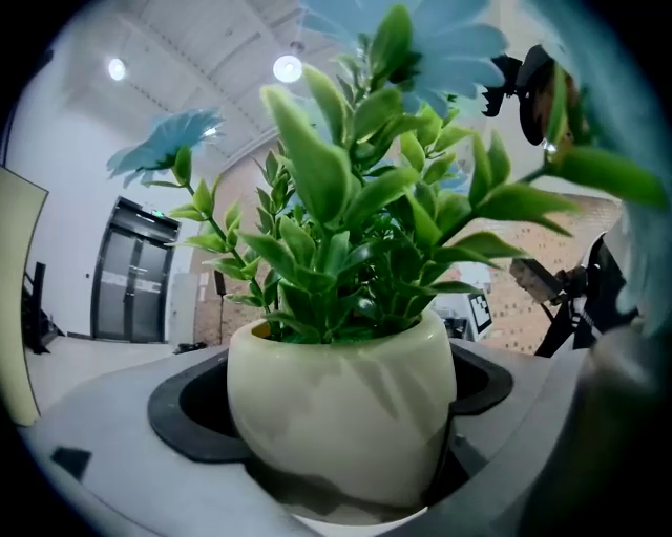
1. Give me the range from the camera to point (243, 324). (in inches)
86.2
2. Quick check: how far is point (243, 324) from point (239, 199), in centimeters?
271.8
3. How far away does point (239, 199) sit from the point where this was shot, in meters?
3.109
